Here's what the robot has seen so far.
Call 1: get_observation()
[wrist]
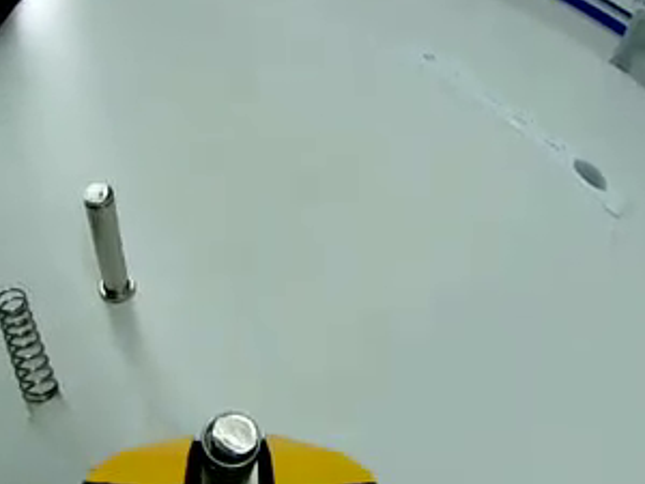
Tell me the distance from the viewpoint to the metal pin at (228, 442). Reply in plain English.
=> The camera sees the metal pin at (228, 442) at a depth of 109 millimetres.
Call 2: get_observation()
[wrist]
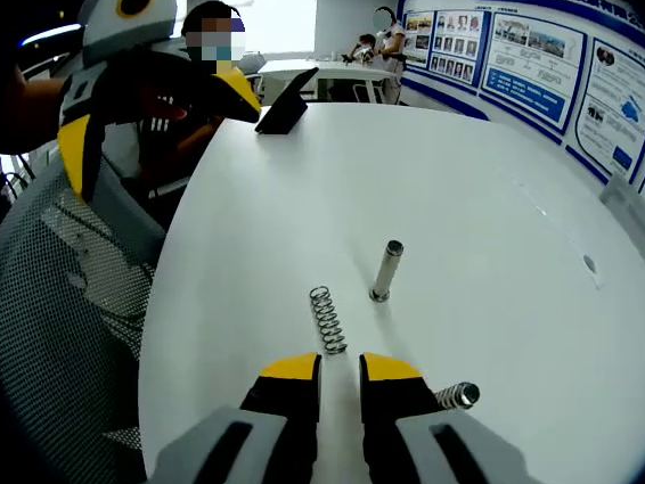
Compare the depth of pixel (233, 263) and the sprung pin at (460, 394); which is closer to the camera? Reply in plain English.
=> For pixel (233, 263) versus the sprung pin at (460, 394), closer to the camera is the sprung pin at (460, 394).
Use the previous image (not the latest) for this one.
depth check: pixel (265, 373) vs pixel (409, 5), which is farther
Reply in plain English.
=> Between pixel (265, 373) and pixel (409, 5), the more distant from the lens is pixel (409, 5).
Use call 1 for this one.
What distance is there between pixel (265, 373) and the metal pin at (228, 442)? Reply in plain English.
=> The metal pin at (228, 442) lies at a distance from pixel (265, 373) of about 70 millimetres.
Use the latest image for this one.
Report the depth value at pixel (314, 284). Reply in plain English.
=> From the lens, pixel (314, 284) is about 199 millimetres away.
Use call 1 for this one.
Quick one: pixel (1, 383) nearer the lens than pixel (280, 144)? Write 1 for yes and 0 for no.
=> 1
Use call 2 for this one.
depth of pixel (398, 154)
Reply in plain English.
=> The distance from the camera to pixel (398, 154) is 381 millimetres.
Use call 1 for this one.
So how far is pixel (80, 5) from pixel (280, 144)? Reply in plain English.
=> The distance separating pixel (80, 5) and pixel (280, 144) is roughly 377 millimetres.
